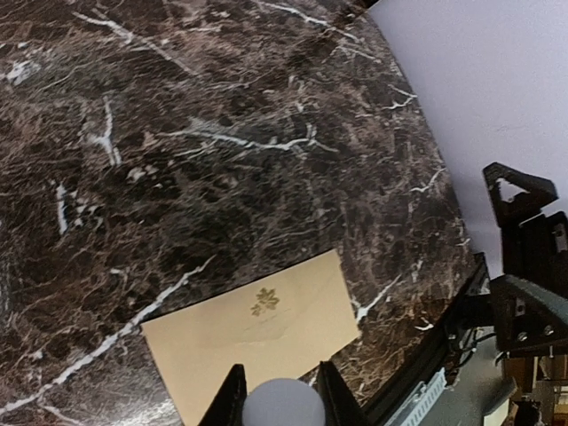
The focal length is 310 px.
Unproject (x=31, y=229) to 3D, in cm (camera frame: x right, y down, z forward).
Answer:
(-18.6, 1.2, 18.0)

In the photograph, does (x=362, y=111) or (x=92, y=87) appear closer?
(x=92, y=87)

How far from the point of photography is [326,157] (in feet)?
1.225

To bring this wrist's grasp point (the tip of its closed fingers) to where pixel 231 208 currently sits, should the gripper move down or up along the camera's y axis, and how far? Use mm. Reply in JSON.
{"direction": "up", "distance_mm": 60}

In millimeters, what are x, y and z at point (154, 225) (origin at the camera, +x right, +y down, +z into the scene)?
(-101, 10, 239)

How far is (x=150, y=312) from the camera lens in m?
0.219

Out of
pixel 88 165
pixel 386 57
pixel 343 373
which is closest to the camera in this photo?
pixel 88 165

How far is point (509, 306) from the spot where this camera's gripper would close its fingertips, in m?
0.160

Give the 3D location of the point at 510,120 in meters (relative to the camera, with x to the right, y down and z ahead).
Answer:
(0.511, -0.205, 0.507)

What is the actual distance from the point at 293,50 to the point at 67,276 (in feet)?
1.297

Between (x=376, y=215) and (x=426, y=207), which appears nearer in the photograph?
(x=376, y=215)

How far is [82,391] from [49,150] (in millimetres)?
193

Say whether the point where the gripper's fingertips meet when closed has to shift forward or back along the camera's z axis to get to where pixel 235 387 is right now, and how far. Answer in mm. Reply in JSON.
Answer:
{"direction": "back", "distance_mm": 17}

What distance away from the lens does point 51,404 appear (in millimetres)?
154

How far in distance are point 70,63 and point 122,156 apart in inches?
4.50

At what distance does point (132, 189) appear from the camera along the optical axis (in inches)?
9.23

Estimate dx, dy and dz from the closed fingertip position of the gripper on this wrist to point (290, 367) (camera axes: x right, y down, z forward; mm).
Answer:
(11, 96, 180)

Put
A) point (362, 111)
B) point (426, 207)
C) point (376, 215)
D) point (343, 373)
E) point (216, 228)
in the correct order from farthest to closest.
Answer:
1. point (426, 207)
2. point (362, 111)
3. point (376, 215)
4. point (343, 373)
5. point (216, 228)

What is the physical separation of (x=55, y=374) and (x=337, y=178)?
361mm

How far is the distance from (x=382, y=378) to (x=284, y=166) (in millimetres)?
297

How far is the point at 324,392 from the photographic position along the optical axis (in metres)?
0.077

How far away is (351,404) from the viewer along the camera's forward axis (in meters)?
0.066

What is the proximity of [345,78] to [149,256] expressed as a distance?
0.398 m

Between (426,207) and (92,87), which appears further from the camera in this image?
(426,207)

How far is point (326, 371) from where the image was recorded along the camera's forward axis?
3.29 inches

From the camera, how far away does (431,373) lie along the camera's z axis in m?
0.407

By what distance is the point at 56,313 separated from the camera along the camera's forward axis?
0.582 feet
